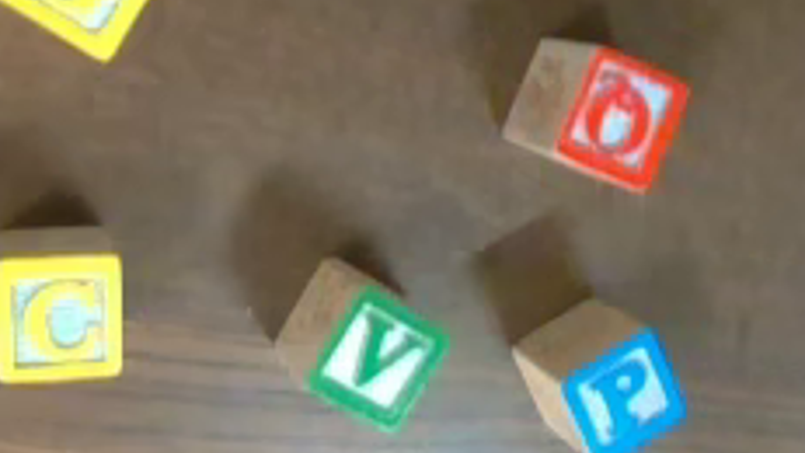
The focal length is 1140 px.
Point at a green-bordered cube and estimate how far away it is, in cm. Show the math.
Pixel: (357, 343)
Opposite edges: (298, 308), (422, 385)
Apparent size = √((422 − 298)² + (385 − 308)²) = 146 px
True size ≈ 3.8 cm
Depth = focal length × true size / apparent size = 1140 × 3.8 / 146 = 29.7 cm
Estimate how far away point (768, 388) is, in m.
0.359
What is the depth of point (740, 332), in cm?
35.2
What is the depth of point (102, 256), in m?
0.268
